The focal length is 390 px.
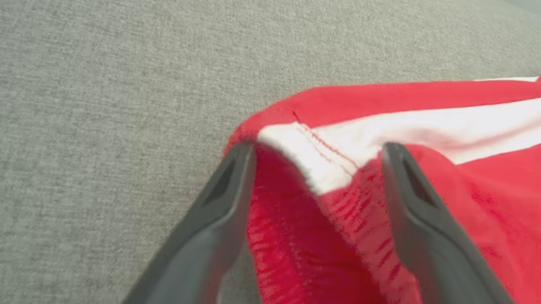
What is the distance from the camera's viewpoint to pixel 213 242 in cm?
7.9

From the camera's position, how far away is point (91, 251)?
0.122m

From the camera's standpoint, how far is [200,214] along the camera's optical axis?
0.275 feet

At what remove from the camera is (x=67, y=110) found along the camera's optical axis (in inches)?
5.59

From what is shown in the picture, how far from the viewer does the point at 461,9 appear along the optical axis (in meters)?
0.319

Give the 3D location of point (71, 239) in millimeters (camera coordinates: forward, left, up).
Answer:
(122, 60, -26)

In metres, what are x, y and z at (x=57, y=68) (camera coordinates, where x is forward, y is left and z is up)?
(0.149, 0.080, 0.031)

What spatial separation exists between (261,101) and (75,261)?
94mm

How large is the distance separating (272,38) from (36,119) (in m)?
0.113

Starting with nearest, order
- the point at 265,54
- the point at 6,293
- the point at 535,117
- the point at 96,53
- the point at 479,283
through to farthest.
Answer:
1. the point at 479,283
2. the point at 6,293
3. the point at 96,53
4. the point at 265,54
5. the point at 535,117

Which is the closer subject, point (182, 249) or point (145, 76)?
point (182, 249)

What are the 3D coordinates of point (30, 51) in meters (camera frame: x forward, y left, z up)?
(0.149, 0.091, 0.038)

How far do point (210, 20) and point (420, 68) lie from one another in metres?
0.130

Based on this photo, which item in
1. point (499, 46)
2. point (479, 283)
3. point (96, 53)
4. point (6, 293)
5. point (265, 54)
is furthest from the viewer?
point (499, 46)

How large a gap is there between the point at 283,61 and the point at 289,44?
0.55 inches

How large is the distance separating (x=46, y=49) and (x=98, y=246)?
8.2cm

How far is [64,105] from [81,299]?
68 mm

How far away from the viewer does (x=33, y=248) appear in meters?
0.118

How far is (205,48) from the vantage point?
179 millimetres

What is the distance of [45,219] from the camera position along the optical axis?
0.403 feet

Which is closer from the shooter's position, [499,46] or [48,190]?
[48,190]

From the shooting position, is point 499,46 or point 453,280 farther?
point 499,46

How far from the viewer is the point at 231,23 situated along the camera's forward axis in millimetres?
195
